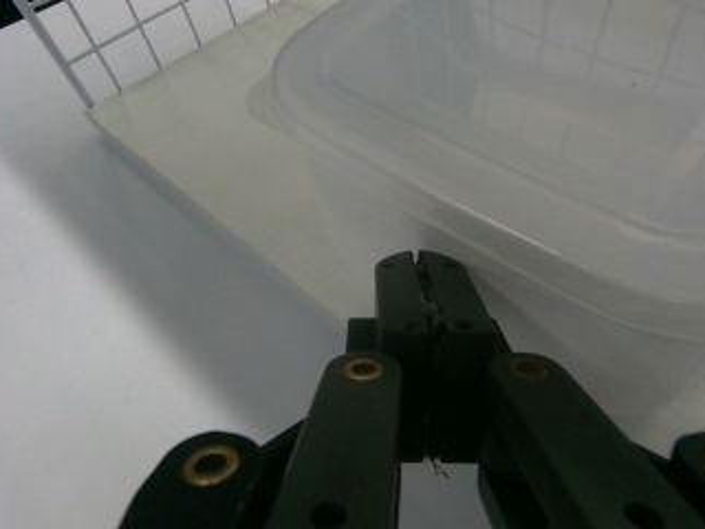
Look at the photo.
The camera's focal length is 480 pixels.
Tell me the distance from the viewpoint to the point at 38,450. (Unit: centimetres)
15.6

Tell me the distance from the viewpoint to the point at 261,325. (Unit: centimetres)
17.1

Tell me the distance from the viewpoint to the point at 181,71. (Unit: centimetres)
24.9

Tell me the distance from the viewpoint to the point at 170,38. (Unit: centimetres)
29.5

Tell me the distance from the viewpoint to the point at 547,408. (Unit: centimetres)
6.2

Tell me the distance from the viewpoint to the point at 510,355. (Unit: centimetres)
7.4

